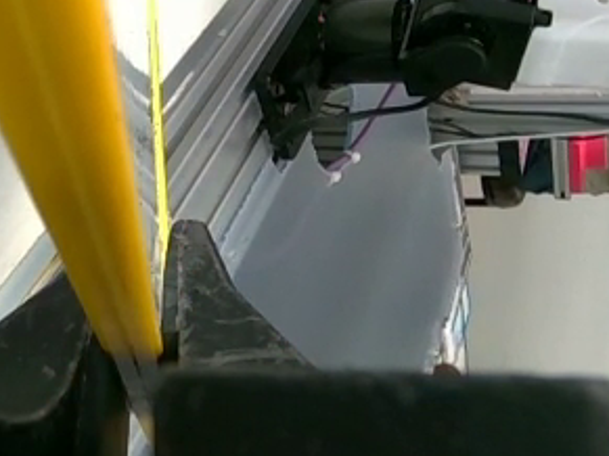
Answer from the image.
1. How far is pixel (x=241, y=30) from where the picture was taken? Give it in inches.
Maybe 19.1 inches.
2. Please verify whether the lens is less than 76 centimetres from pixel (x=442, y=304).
No.
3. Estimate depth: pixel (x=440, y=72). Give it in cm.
52.6 centimetres.
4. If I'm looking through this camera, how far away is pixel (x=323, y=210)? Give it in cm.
Depth: 63.3 centimetres.
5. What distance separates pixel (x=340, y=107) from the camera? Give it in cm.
Its depth is about 61.8 centimetres.
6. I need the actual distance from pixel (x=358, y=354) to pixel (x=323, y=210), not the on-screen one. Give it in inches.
Estimated: 6.6 inches.
